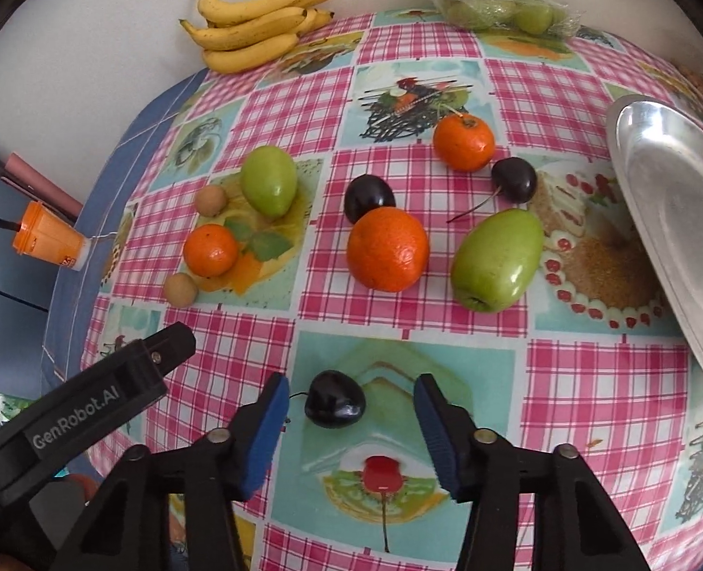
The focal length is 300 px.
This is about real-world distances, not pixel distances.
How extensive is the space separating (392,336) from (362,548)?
0.384 feet

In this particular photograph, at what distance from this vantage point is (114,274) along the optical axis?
0.255 m

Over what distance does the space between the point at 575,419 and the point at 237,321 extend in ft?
0.657

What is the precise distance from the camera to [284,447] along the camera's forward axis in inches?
5.51

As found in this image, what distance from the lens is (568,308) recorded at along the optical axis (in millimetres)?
120

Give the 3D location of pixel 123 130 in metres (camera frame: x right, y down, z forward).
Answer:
(-0.553, -0.391, 0.485)

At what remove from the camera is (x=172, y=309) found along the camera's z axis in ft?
0.657

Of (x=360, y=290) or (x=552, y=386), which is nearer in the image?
(x=552, y=386)

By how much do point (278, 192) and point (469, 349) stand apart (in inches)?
5.53

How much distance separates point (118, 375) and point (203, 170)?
0.243m

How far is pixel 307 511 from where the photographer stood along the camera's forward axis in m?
0.123

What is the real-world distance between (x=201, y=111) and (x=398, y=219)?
1.170ft

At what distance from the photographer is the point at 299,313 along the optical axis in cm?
16.5

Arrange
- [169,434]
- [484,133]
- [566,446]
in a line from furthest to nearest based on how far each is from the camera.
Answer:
1. [169,434]
2. [484,133]
3. [566,446]

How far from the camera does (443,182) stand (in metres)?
0.165

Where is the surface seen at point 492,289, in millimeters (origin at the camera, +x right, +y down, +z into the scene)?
(57, 1, 109)

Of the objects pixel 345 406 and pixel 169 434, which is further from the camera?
pixel 169 434

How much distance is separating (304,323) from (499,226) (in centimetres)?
11.2

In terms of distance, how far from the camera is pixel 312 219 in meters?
0.185

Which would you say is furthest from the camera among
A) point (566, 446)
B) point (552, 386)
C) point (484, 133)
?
point (484, 133)

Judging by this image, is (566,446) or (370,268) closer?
(566,446)

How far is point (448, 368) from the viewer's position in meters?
0.131

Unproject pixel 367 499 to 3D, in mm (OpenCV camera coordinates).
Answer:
(8, 105, 118)
